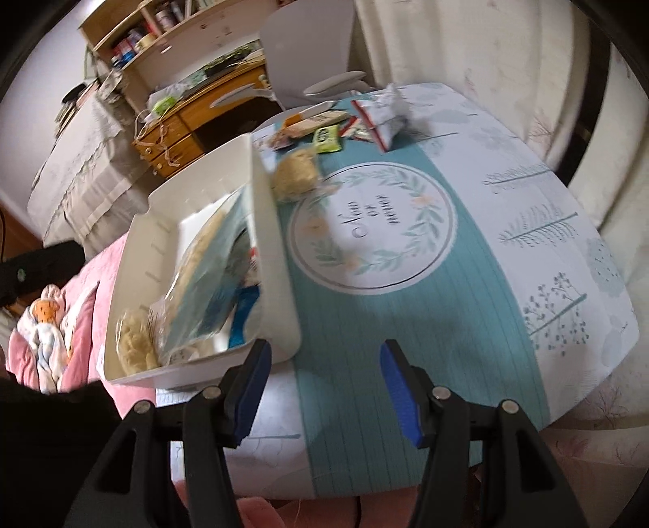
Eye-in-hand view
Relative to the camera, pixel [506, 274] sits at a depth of 21 cm.
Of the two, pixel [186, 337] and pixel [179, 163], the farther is pixel [179, 163].
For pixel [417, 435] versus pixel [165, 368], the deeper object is pixel [165, 368].
